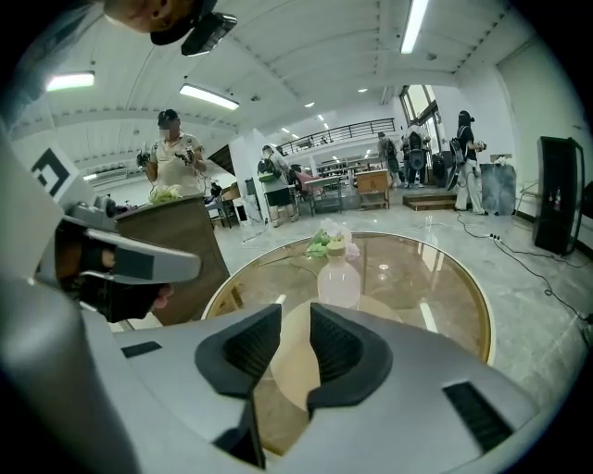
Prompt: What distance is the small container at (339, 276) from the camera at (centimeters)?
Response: 22.1 centimeters or so.

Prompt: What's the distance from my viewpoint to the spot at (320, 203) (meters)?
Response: It's about 3.118 meters away.

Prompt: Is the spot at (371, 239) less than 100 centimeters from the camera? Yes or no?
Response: Yes

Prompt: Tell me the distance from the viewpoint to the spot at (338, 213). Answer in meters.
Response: 2.776 meters, roughly.

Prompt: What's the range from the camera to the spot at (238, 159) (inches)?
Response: I'd estimate 147.5 inches.

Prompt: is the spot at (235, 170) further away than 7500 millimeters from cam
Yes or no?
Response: No

